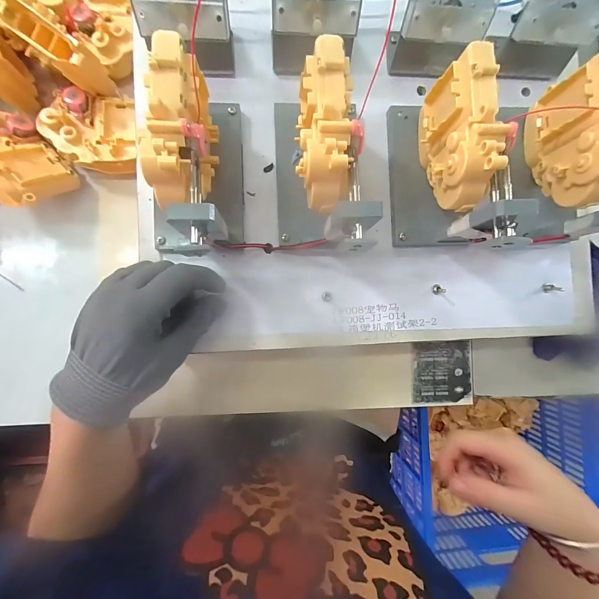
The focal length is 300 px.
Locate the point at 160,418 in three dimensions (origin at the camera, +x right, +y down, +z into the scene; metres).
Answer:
(-0.131, 0.112, 0.285)

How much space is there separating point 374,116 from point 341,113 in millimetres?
99

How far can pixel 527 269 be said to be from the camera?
271mm

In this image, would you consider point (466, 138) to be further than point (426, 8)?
No

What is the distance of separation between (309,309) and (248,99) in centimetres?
18.6

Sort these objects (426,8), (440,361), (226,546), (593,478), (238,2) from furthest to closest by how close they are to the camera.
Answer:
(593,478), (440,361), (238,2), (426,8), (226,546)

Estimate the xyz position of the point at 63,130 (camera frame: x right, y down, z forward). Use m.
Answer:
(-0.213, -0.153, 0.273)

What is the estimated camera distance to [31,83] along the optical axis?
11.03 inches

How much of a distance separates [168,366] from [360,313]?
15.6 cm

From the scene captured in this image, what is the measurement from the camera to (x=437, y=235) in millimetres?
263

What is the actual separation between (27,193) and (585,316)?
1.683 feet

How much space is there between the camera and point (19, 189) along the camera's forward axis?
0.858ft

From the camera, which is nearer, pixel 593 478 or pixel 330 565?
pixel 330 565

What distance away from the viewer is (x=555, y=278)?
0.273 m

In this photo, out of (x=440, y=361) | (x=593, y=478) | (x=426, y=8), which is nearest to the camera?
(x=426, y=8)

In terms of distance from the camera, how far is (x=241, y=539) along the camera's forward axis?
0.187m

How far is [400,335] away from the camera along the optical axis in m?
0.262

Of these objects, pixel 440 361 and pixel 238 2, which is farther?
pixel 440 361

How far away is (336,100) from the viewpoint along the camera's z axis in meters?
0.183

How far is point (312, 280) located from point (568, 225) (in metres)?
0.206

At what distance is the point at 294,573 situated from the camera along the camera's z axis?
6.93 inches

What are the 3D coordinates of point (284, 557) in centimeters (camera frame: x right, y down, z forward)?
(-0.9, 15.5, 18.2)
